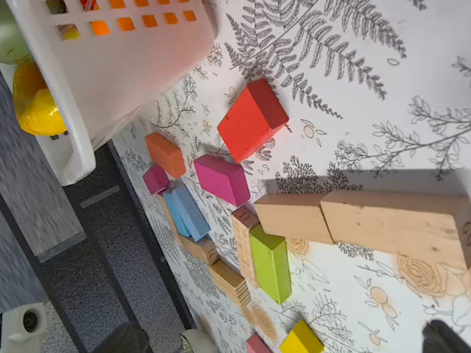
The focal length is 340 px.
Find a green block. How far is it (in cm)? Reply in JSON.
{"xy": [270, 256], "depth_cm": 26.2}
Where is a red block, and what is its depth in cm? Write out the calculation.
Pixel: (254, 120)
Endpoints: (234, 103), (268, 138)
Apparent size = √((268 − 234)² + (138 − 103)²) = 49 px
Actual size ≈ 3.1 cm
Depth = focal length × actual size ÷ apparent size = 340 × 3.1 ÷ 49 = 21.5 cm
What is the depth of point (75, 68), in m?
0.14
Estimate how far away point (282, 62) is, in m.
0.19
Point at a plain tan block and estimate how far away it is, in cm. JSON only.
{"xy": [424, 227], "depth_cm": 14.1}
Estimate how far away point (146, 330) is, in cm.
69.0
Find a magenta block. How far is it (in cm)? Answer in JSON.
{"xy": [220, 175], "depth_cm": 27.3}
